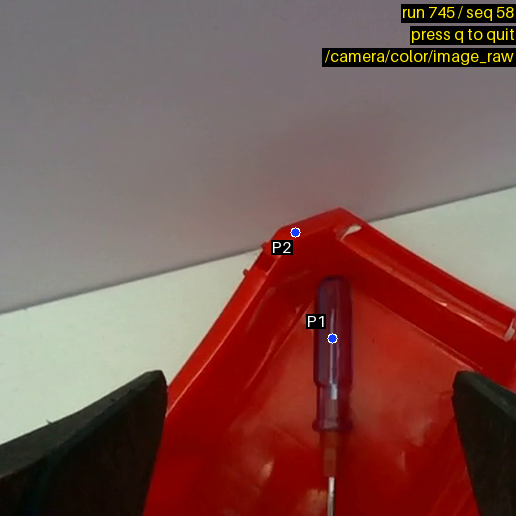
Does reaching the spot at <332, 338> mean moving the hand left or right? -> Looks like right.
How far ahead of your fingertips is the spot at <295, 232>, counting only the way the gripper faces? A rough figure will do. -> 9 centimeters from the fingertips.
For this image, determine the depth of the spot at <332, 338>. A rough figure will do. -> 26 centimeters or so.
